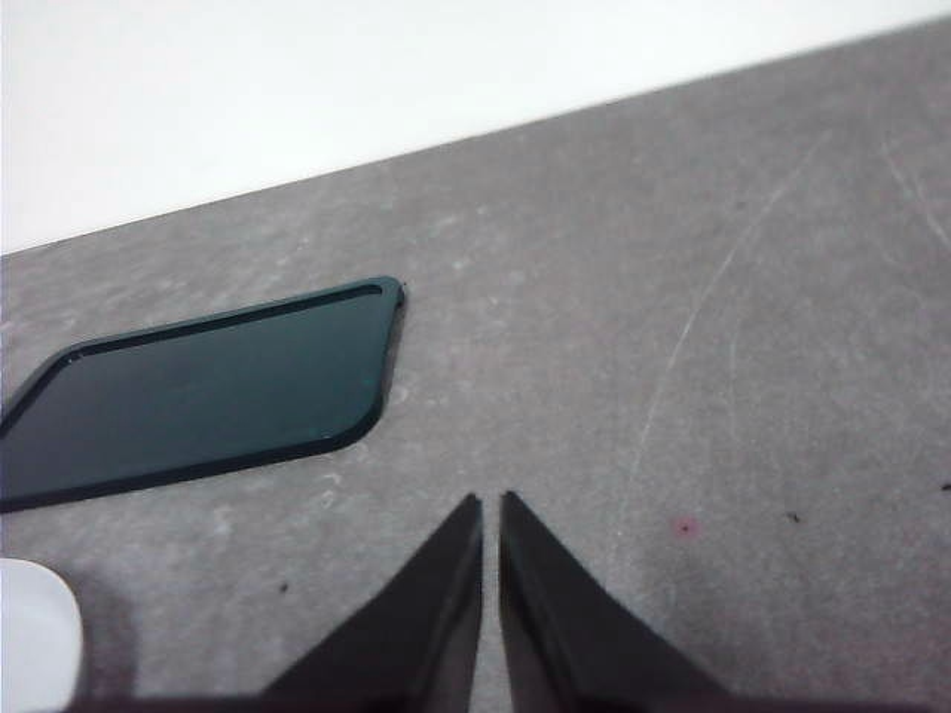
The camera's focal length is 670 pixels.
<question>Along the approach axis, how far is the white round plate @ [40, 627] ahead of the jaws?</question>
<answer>approx. 113 mm</answer>
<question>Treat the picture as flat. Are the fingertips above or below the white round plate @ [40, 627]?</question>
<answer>above</answer>
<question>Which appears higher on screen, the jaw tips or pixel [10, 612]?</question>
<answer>the jaw tips</answer>
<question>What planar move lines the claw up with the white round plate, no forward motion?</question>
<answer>185 mm left, then 133 mm down</answer>
